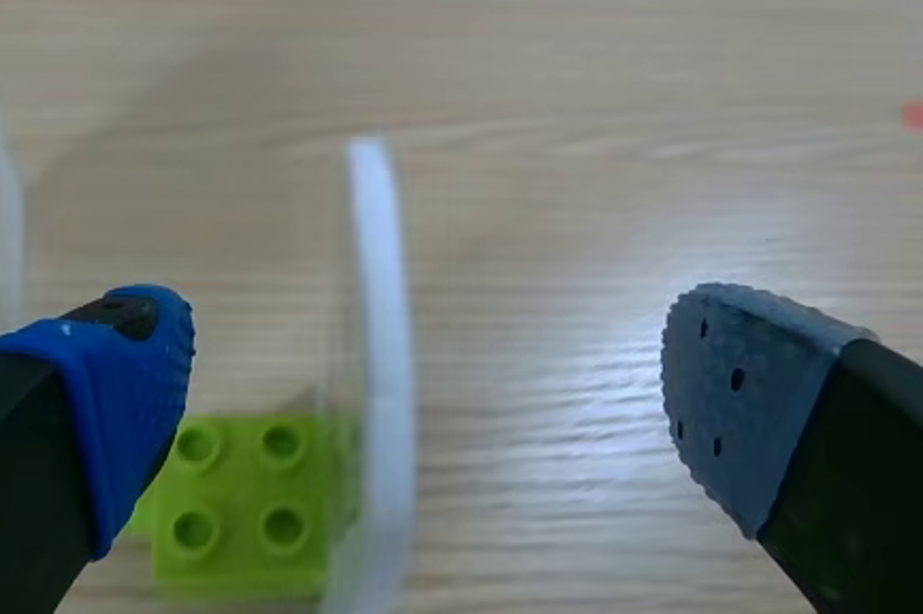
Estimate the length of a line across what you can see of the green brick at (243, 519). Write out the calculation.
Actual size: about 3.3 cm
Edges: (243, 414), (243, 598)
Apparent size = 598 - 414 = 184 px
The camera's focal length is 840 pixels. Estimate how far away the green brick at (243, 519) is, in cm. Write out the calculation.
Distance from the camera = focal length * actual size / apparent size = 840 * 3.3 / 184 = 15.1 cm
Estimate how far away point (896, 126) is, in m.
0.263
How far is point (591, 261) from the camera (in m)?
0.219
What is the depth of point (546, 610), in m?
0.170
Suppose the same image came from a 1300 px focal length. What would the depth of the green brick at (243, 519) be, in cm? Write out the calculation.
Distance from the camera = focal length * actual size / apparent size = 1300 * 3.3 / 184 = 23.3 cm
